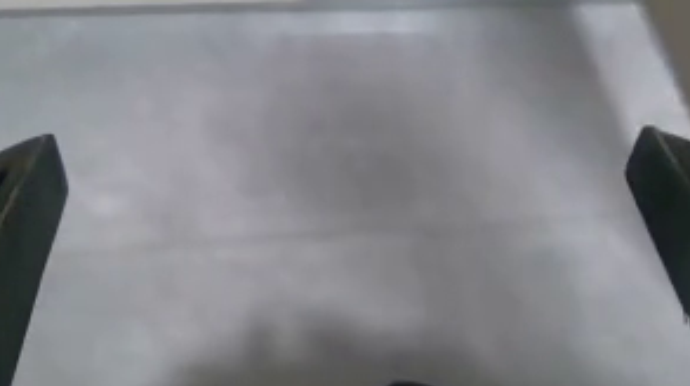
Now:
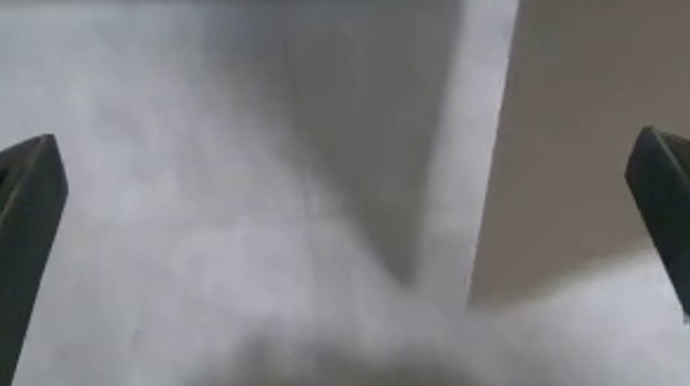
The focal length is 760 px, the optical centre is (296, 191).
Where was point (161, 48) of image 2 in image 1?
[266, 59]
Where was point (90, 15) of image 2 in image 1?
[195, 25]
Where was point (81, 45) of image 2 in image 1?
[187, 56]
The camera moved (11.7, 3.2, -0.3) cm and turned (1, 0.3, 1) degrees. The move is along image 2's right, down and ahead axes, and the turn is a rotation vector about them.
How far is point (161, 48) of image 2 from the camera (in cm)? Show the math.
In image 1: (266, 59)
Lens distortion: small
With the camera's turn undone = (266, 59) rotated by (-1, -0.3, -1) degrees = (260, 73)
Parallax in x = 260 - 161 = 99 px
Pixels from centre = 260 - 296 = -36 px
Depth = (focal length * move right - pixels from centre * move ahead) / parallax = (760 * 11.7 - (-36) * (-0.3)) / 99 = (8892 - 10.8) / 99 = 8881.2 / 99 = 89.7 cm
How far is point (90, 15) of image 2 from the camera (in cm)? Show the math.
In image 1: (195, 25)
Lens distortion: small
With the camera's turn undone = (195, 25) rotated by (-1, -0.3, -1) degrees = (189, 41)
Parallax in x = 189 - 90 = 99 px
Pixels from centre = 189 - 296 = -107 px
Depth = (focal length * move right - pixels from centre * move ahead) / parallax = (760 * 11.7 - (-107) * (-0.3)) / 99 = (8892 - 32.1) / 99 = 8859.9 / 99 = 89.5 cm
